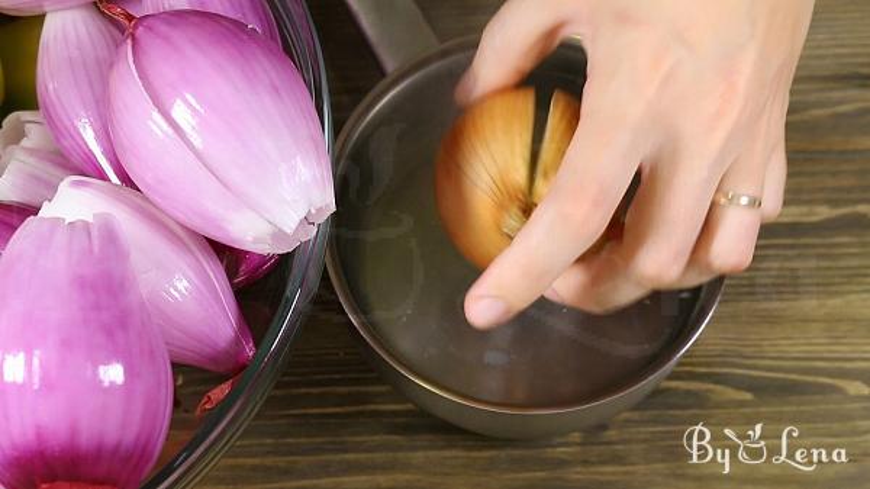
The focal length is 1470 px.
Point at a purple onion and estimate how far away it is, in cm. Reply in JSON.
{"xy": [219, 129], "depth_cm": 46.4}
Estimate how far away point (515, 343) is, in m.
0.583
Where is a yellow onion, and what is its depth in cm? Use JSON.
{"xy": [499, 169], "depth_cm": 56.0}
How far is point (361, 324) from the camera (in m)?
0.570
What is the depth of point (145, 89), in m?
0.466
